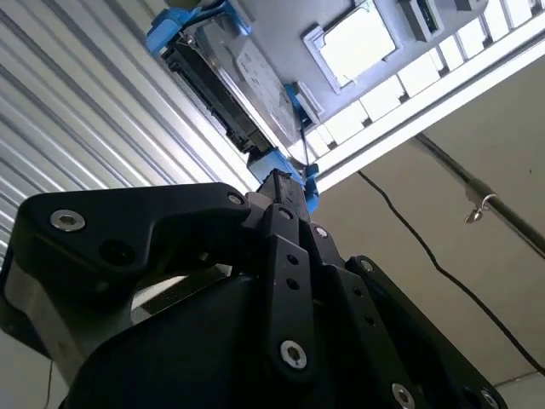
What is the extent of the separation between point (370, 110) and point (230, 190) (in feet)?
0.809

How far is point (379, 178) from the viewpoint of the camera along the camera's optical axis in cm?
127.7

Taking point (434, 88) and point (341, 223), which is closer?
point (434, 88)

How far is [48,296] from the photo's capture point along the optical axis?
0.067 meters

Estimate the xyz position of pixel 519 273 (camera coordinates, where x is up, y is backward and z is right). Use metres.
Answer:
(-0.327, -1.533, 1.141)

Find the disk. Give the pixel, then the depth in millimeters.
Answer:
(243, 81), 178 millimeters

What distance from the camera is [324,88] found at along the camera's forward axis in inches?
11.91

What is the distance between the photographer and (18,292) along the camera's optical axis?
73mm

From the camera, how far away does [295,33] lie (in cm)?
27.9

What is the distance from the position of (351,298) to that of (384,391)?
2.7 cm

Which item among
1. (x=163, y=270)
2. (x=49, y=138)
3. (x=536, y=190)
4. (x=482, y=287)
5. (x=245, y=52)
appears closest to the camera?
(x=163, y=270)

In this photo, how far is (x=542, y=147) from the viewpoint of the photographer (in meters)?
1.204

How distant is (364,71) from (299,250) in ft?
0.792

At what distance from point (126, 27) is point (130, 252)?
0.279 m

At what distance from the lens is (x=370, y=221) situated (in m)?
1.387

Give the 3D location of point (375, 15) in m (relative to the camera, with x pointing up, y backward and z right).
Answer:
(0.147, -0.264, 0.083)

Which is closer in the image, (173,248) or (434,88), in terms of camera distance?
(173,248)

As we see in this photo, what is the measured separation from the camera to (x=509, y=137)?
1.185 metres
